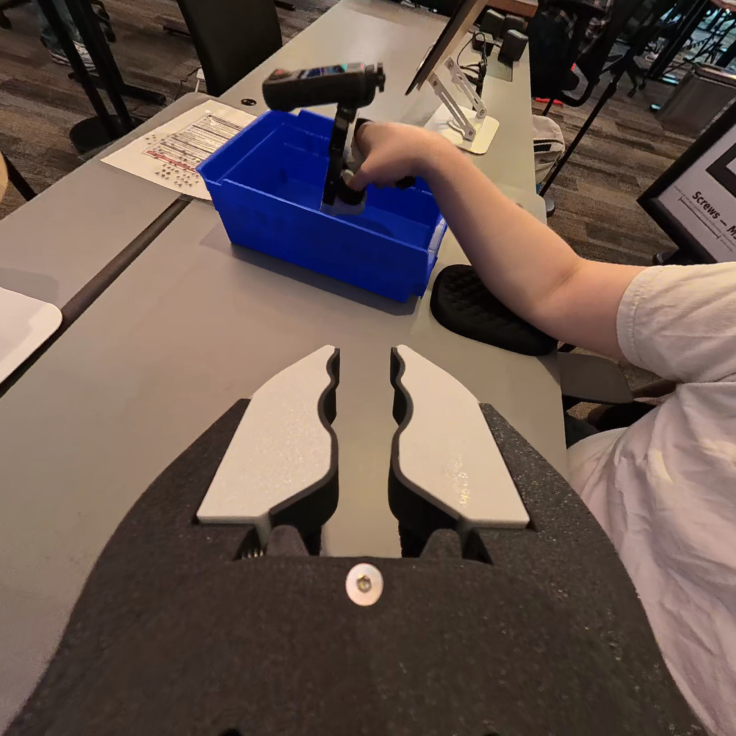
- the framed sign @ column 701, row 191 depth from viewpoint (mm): 545
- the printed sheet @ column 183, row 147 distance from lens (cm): 53
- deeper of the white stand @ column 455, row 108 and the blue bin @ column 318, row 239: white stand
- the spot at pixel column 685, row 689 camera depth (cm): 25
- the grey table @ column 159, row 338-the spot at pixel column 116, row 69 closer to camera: grey table @ column 159, row 338
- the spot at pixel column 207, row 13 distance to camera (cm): 83
